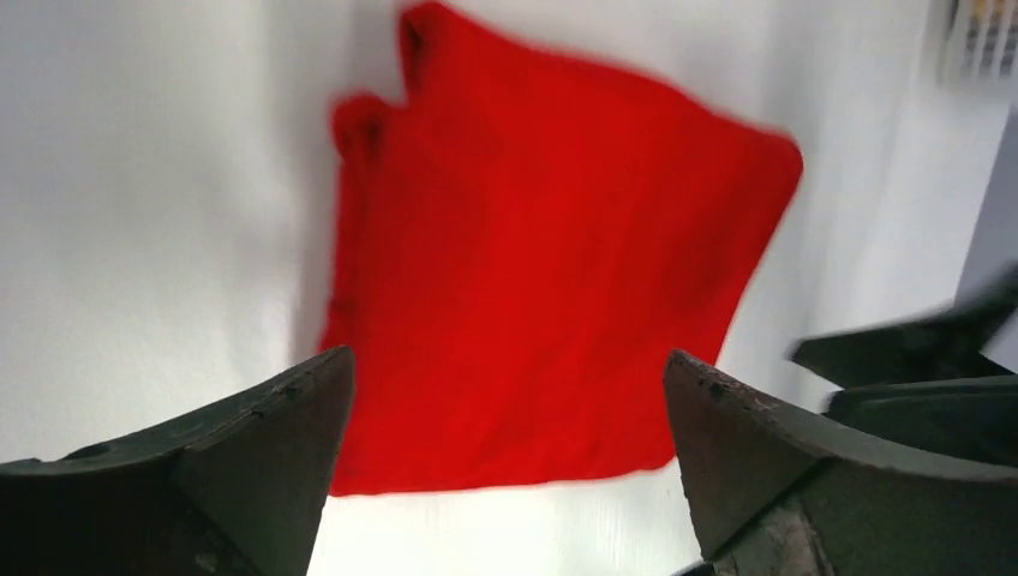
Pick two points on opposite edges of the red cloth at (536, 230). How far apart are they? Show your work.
Actual size ≈ 23.2 cm
Edges: (445, 488), (596, 64)
Size in the image = √((596 - 445)² + (488 - 64)²) = 450 px
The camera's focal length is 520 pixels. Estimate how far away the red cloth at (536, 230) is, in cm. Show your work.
Depth = focal length × actual size / size in the image = 520 × 23.2 / 450 = 26.8 cm
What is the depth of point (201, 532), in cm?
7.7
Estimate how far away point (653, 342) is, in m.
0.33
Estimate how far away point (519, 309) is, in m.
0.27
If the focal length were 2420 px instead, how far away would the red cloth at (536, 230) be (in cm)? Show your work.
Depth = focal length × actual size / size in the image = 2420 × 23.2 / 450 = 124.8 cm
